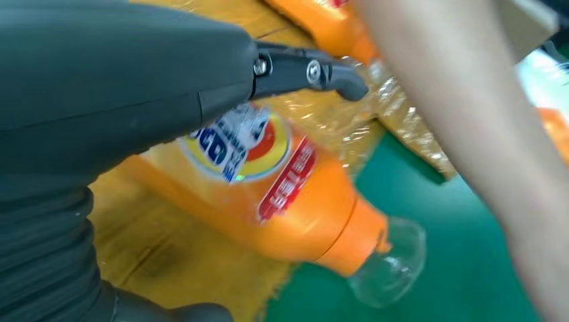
(1) Range to the surface at (421, 283) (m)?
Solution: 0.234 metres
